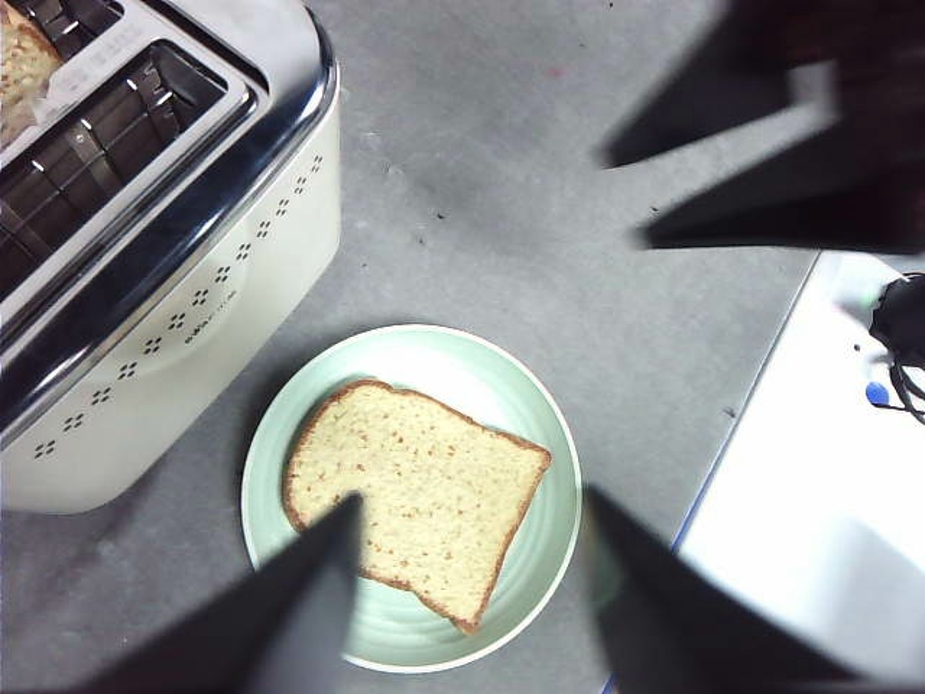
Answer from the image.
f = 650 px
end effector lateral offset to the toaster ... 11.5 cm left
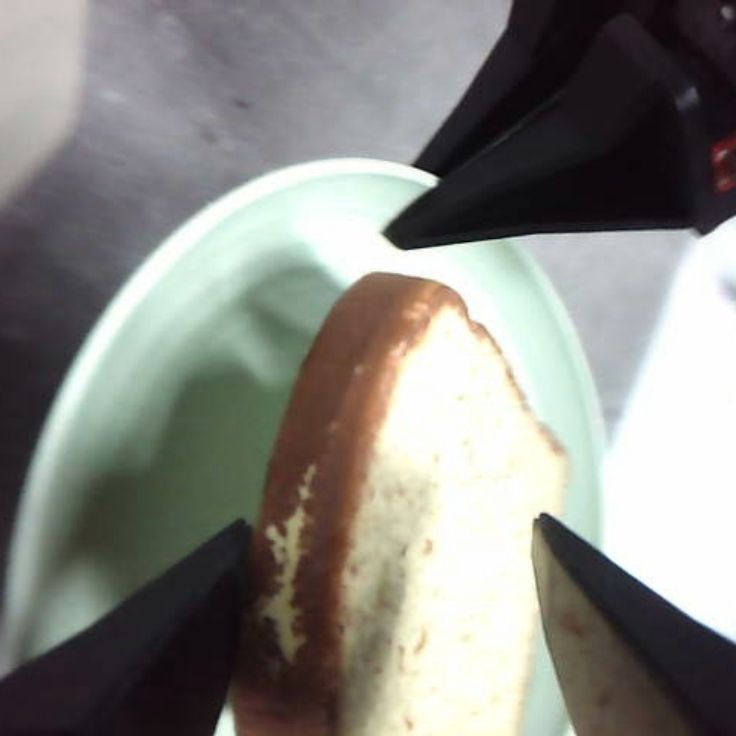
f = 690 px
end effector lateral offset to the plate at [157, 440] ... 5.9 cm left
